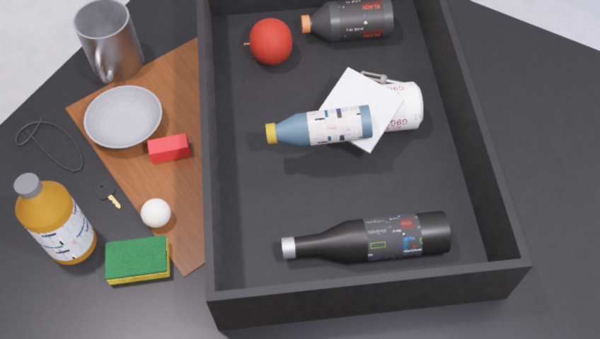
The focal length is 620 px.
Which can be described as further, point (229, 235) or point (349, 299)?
point (229, 235)

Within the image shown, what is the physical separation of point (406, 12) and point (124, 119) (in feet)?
1.781

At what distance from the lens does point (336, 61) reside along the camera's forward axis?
108.3 cm

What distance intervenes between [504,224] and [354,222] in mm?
199

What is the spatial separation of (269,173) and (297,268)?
16.4cm

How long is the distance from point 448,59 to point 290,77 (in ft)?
0.878

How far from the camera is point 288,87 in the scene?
1054 millimetres

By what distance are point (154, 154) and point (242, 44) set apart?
277 millimetres

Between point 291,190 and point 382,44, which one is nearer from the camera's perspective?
point 291,190

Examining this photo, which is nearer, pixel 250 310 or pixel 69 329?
pixel 250 310

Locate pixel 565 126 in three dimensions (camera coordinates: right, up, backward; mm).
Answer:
(434, 71, -1009)

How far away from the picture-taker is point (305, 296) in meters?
0.761

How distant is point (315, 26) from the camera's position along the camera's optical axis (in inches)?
41.94

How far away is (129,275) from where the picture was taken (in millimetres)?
854

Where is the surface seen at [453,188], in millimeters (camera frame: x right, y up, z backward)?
(236, -29, -947)

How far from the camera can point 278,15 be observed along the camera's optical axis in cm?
114.1

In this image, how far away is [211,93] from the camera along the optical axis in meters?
0.973

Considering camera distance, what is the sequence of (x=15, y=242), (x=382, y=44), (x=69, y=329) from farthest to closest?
(x=382, y=44)
(x=15, y=242)
(x=69, y=329)

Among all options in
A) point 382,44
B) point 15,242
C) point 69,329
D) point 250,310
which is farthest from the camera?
point 382,44

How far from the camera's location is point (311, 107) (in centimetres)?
103.0

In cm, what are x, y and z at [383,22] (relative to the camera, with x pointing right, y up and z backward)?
(14.2, 25.2, -105.5)

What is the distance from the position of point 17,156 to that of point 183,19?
38.2cm

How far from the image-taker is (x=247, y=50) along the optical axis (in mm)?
1098
